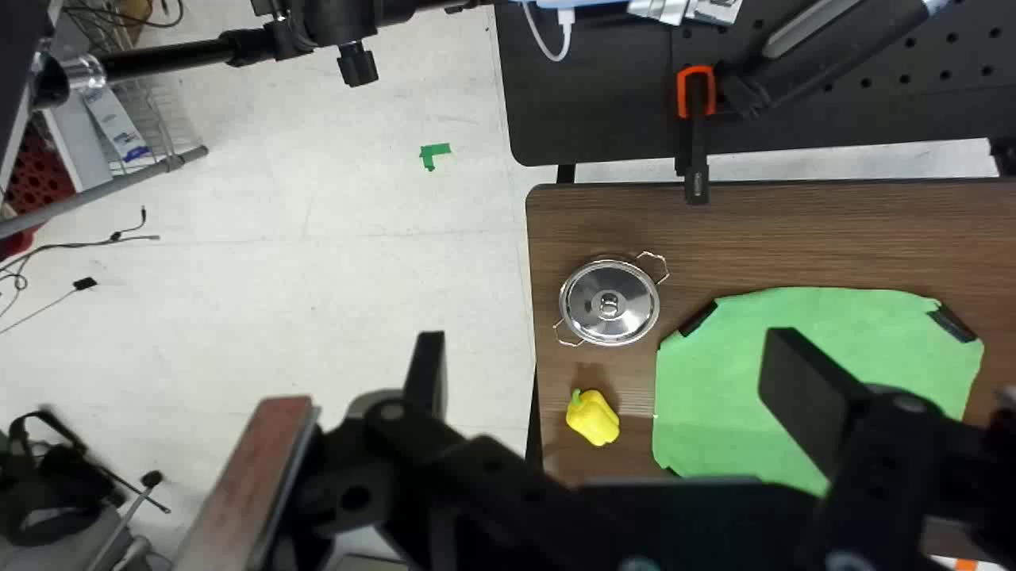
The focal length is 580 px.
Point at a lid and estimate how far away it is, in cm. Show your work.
Position in the image: (608, 300)
Edges: (559, 302), (659, 302)
Size in pixels = 659 - 559 = 100 px
True size ≈ 10.4 cm
Depth = focal length × true size / size in pixels = 580 × 10.4 / 100 = 60.3 cm
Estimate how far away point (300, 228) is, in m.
1.613
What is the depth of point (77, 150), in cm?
133.9
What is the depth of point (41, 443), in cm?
237.4
